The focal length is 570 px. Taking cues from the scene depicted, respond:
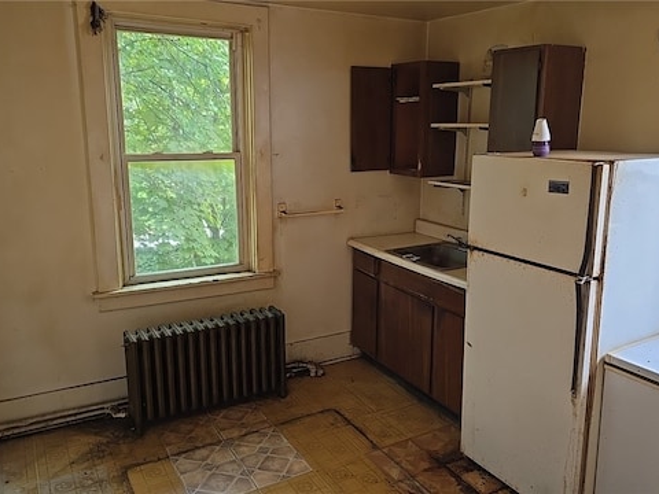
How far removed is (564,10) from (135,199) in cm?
250

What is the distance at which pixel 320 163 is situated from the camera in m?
3.70

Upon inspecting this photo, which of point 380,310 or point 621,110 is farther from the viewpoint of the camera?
point 380,310

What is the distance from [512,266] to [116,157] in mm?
2127

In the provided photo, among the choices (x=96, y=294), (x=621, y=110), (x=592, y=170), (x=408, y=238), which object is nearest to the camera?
(x=592, y=170)

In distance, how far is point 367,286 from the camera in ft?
12.4

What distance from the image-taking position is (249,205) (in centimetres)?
354

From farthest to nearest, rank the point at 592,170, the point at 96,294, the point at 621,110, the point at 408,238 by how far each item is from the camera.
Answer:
1. the point at 408,238
2. the point at 96,294
3. the point at 621,110
4. the point at 592,170

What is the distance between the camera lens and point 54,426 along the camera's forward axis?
10.4 feet

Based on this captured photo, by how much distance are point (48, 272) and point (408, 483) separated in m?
2.12

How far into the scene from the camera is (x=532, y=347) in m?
2.33

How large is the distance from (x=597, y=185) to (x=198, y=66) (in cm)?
226

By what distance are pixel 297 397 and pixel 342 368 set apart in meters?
0.50

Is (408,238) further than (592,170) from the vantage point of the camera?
Yes

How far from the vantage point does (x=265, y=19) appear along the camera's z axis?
10.9 feet

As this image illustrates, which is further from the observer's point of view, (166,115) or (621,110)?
(166,115)

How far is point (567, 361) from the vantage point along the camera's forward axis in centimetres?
218

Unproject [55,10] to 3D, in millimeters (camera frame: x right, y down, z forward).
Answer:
(-1331, -1154, 2842)

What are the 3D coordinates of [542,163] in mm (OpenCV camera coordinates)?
(824, -320, 2167)

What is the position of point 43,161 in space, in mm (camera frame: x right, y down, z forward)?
(-1443, -433, 2951)

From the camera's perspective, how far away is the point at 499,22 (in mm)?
3282

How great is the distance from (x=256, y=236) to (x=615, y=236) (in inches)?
83.3

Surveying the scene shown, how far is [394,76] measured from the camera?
147 inches
